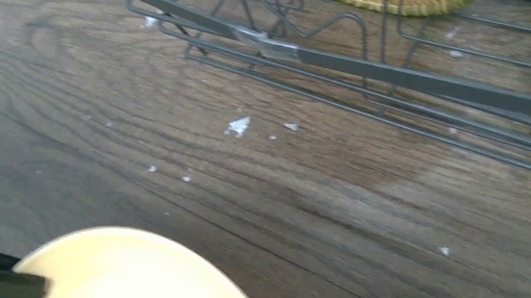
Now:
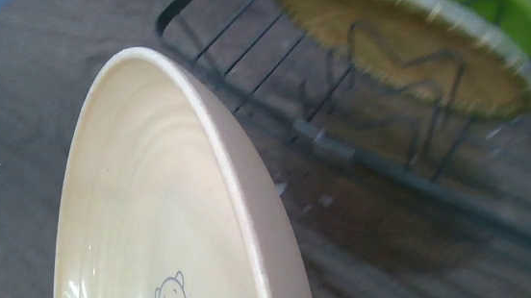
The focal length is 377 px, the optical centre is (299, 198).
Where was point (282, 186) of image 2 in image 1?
[244, 120]
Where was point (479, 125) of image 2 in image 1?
[436, 27]
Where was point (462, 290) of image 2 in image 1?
[434, 189]
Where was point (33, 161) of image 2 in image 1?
out of view
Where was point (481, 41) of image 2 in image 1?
out of view
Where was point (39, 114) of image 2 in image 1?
out of view
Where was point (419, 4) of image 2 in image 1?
out of view
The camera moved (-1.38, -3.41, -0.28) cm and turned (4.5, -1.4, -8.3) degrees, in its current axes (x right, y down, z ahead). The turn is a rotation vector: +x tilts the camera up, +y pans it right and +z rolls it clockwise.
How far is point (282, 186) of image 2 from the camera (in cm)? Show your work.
In image 1: (244, 120)
Lens distortion: small
With the camera's turn undone = (244, 120) rotated by (-4.5, 1.4, 8.3) degrees = (264, 144)
Parallax in y = 144 - 186 = -42 px
Pixels from centre = 144 - 198 = -54 px
Depth = (focal length × move down - pixels from centre × move ahead) / parallax = (377 × (-3.41) - (-54) × (-0.28)) / (-42) = (-1285.57 - 15.12) / (-42) = -1300.69 / (-42) = 31.0 cm
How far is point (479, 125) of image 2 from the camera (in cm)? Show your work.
In image 1: (436, 27)
Lens distortion: small
With the camera's turn undone = (436, 27) rotated by (-4.5, 1.4, 8.3) degrees = (463, 81)
Parallax in y = 81 - 125 = -44 px
Pixels from centre = 81 - 198 = -117 px
Depth = (focal length × move down - pixels from centre × move ahead) / parallax = (377 × (-3.41) - (-117) × (-0.28)) / (-44) = (-1285.57 - 32.76) / (-44) = -1318.33 / (-44) = 30.0 cm
